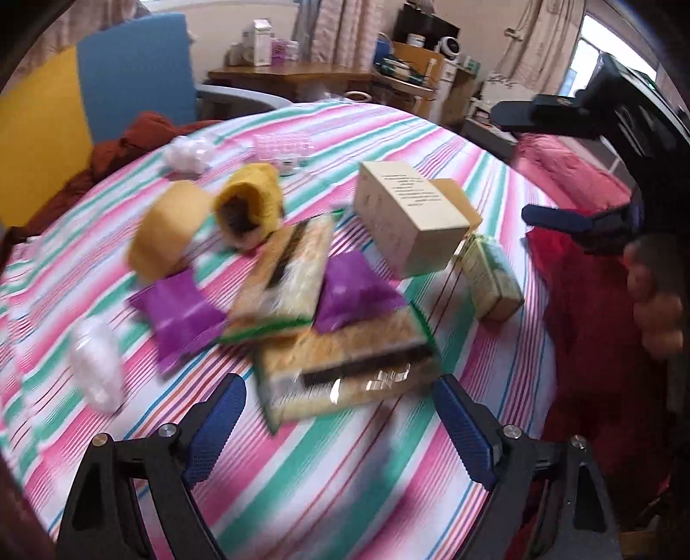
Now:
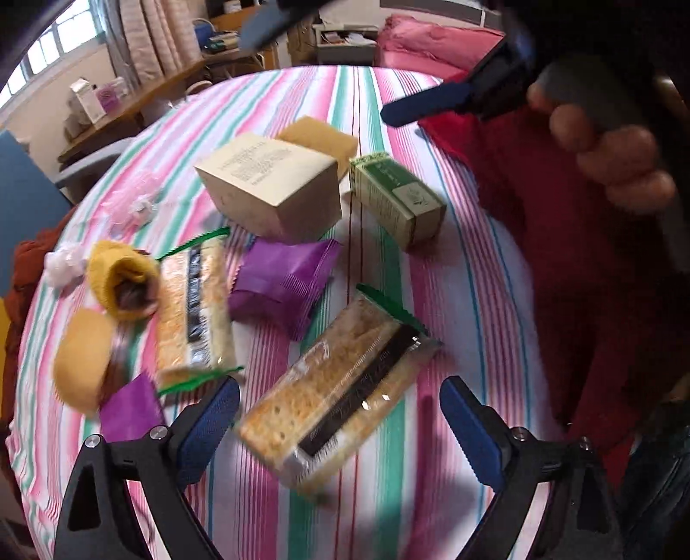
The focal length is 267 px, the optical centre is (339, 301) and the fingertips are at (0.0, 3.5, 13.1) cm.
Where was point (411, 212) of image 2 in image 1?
[500, 291]
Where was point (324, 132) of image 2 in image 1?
[462, 199]
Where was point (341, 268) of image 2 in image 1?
[429, 304]
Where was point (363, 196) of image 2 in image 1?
[467, 264]
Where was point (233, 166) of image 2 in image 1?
[395, 182]
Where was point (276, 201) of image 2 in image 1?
[421, 227]
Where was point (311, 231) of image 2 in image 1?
[423, 265]
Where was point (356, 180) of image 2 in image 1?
[469, 249]
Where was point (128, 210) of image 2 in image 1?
[275, 155]
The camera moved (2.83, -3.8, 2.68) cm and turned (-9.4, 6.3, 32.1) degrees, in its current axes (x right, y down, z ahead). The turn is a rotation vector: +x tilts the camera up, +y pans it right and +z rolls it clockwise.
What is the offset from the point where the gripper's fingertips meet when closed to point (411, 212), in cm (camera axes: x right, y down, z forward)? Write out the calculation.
Match in image 1: (500, 291)
Lens distortion: too large to triangulate
Estimated depth: about 14.3 cm
Right of the camera: about 4.1 cm
Down from the camera: about -5.1 cm
From the fingertips = (right, down, depth) - fingertips = (4.1, -5.1, 14.3) - (0.0, 3.5, 13.1) = (4.1, -8.6, 1.2) cm
Between the fingers? no
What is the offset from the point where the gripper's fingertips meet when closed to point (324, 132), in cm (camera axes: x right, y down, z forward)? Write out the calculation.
Match in image 1: (462, 199)
Lens distortion: too large to triangulate
Estimated depth: about 18.9 cm
Right of the camera: about -1.2 cm
Down from the camera: about -14.1 cm
From the fingertips = (right, down, depth) - fingertips = (-1.2, -14.1, 18.9) - (0.0, 3.5, 13.1) = (-1.2, -17.6, 5.8) cm
Between the fingers? no
